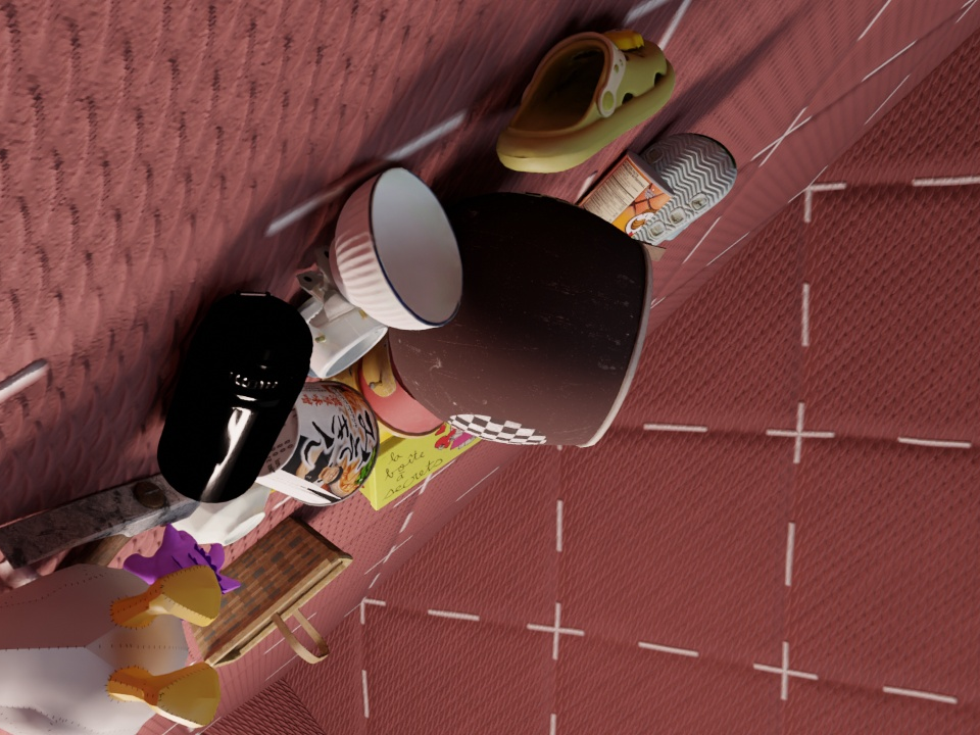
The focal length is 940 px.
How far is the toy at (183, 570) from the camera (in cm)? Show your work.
Edge pixels: (111, 615), (240, 583)
Physical size across the view: about 12.3 cm
Size in the image = sqrt((240 - 111)^2 + (615 - 583)^2) = 133 px
Depth = focal length * physical size / size in the image = 940 * 12.3 / 133 = 86.9 cm
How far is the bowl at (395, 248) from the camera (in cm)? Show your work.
Edge pixels: (397, 167), (397, 329)
Physical size across the view: about 11.9 cm
Size in the image = 329 - 167 = 162 px
Depth = focal length * physical size / size in the image = 940 * 11.9 / 162 = 69.0 cm
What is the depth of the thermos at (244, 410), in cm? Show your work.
Edge pixels: (278, 297), (184, 496)
Physical size across the view: about 16.5 cm
Size in the image = sqrt((278 - 184)^2 + (496 - 297)^2) = 220 px
Depth = focal length * physical size / size in the image = 940 * 16.5 / 220 = 70.5 cm
